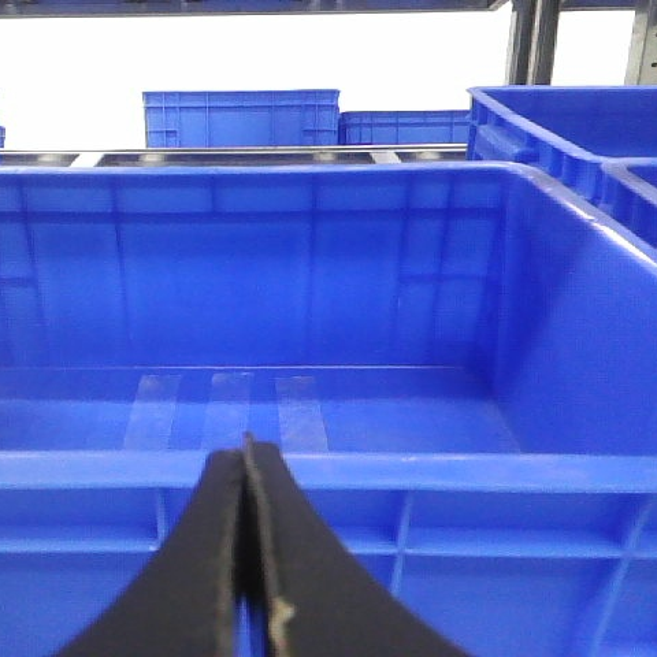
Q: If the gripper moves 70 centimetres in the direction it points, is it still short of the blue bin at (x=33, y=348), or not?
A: no
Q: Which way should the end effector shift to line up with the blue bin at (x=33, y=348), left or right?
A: Should be left.
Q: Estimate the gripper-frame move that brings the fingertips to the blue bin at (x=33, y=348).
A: Shift 15.1 centimetres left, 13.1 centimetres down and 36.8 centimetres forward.
